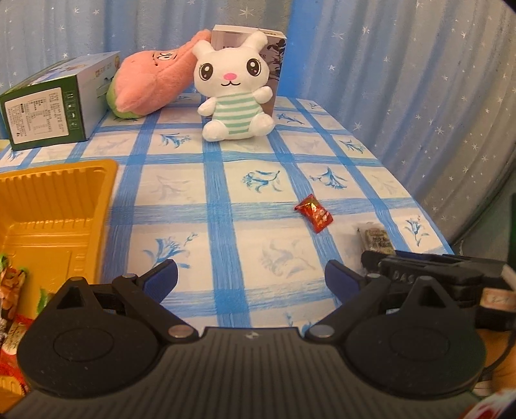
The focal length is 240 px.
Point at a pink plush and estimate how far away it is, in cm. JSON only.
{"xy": [149, 79], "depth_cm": 36.1}
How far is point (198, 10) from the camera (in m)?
0.499
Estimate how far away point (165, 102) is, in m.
0.431
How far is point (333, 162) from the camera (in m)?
0.400
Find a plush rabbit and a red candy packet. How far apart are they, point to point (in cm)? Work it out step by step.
Plush rabbit: pixel (232, 76), depth ≈ 32.9 cm
Red candy packet: pixel (309, 207), depth ≈ 29.3 cm
Gap in the image plane ≈ 22.2 cm
Depth gap = 32.9 − 29.3 = 3.6 cm
Distance = √(gap in the image plane² + depth gap²) = √(22.2² + 3.6²) = 22.5 cm
